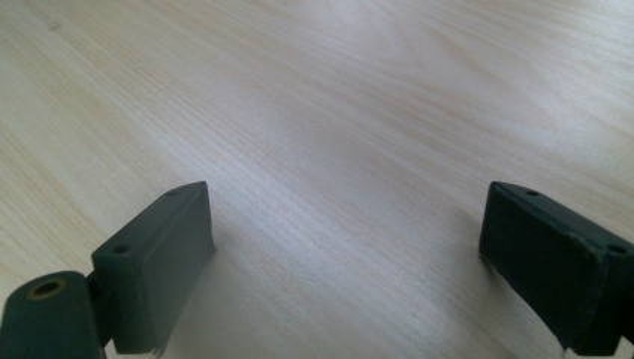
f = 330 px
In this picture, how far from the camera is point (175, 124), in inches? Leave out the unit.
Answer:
4.9
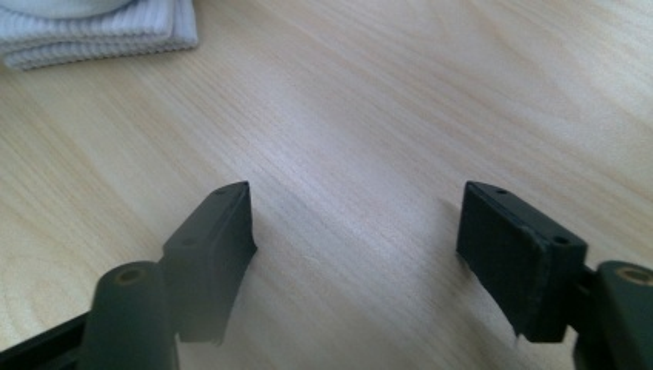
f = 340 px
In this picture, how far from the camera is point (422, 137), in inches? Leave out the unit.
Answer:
4.7
